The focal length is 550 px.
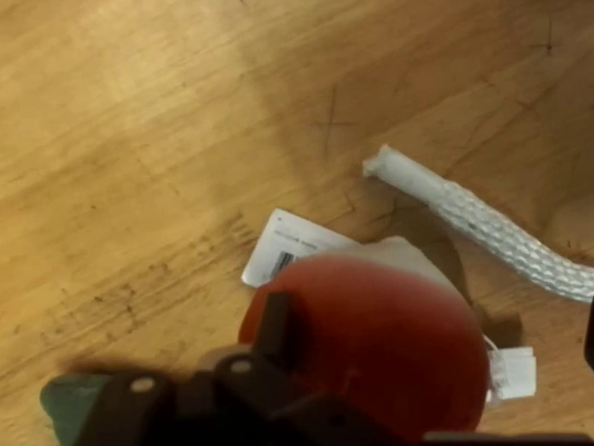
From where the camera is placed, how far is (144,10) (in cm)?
18.0

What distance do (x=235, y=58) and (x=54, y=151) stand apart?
7.1 centimetres

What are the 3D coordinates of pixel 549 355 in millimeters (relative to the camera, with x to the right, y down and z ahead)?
(102, 53, 215)

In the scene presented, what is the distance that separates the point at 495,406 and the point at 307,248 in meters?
0.11

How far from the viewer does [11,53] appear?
0.19 meters

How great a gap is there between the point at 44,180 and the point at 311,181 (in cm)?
9.3

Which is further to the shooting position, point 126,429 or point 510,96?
point 510,96

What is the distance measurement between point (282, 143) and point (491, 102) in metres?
0.07

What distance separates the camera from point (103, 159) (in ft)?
0.65

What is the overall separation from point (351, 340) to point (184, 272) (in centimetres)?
8.9

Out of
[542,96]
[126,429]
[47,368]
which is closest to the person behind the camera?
[126,429]

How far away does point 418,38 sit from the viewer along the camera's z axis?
177 millimetres

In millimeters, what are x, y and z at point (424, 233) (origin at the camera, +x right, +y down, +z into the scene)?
(47, 4, 200)

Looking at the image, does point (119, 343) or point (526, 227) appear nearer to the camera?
point (526, 227)

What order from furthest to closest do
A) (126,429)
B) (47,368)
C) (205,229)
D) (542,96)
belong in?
(47,368) → (205,229) → (542,96) → (126,429)

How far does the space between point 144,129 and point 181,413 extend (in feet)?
0.37

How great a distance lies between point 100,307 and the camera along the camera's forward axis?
0.22 meters

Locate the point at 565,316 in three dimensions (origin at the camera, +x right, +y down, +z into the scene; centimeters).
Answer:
(10.5, 3.7, 20.9)

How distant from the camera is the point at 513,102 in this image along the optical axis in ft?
0.60

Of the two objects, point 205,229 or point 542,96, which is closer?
point 542,96

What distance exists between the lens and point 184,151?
19.5cm

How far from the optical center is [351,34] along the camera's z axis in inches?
7.01

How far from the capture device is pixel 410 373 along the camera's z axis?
0.14m
